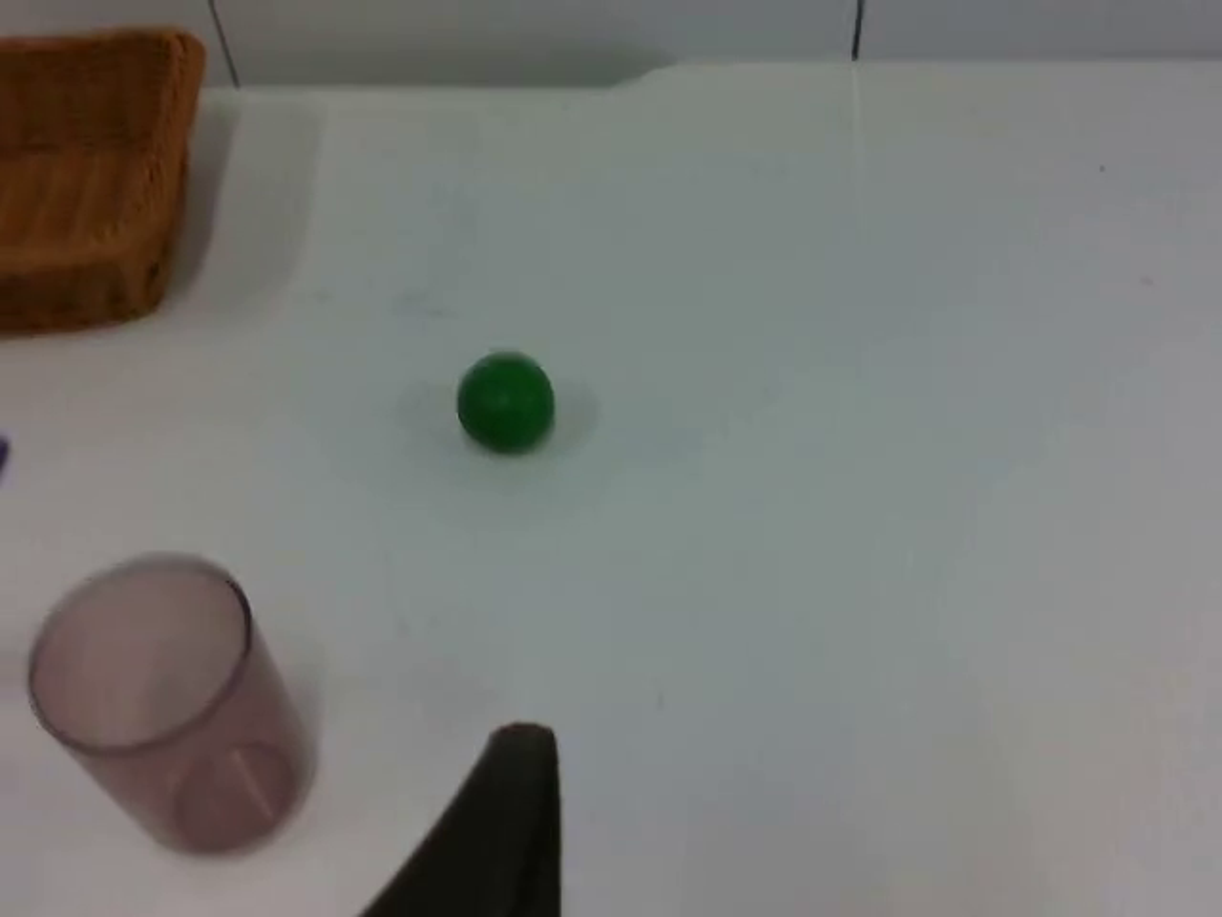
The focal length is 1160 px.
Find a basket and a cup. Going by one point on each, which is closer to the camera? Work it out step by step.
Basket: pixel (88, 172), depth ≈ 68.7 cm
Cup: pixel (182, 698), depth ≈ 42.3 cm
Depths: 42.3 < 68.7
Closer: cup
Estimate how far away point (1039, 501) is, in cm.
50.8
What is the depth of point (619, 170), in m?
0.678
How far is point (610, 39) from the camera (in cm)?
74.2
